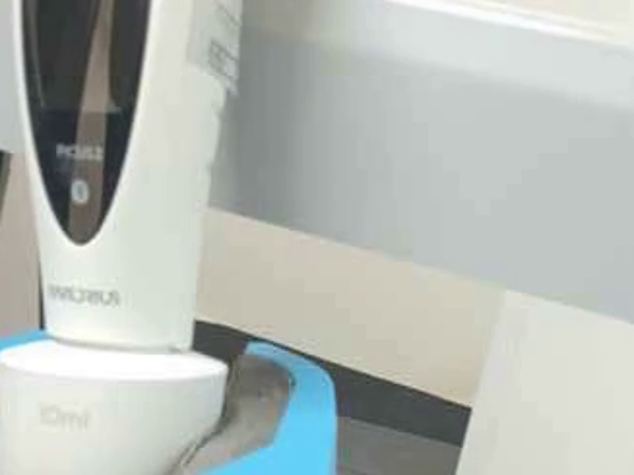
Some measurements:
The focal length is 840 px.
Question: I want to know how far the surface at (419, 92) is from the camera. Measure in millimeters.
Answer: 164 mm.

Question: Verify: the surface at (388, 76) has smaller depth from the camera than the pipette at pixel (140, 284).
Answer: No.

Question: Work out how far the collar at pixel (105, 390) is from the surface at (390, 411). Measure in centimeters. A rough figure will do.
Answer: 99 cm.

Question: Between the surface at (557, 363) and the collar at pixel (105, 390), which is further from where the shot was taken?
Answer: The surface at (557, 363).

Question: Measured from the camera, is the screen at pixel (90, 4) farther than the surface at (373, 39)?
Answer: No.

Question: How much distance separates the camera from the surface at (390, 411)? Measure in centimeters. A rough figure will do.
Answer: 105 cm.

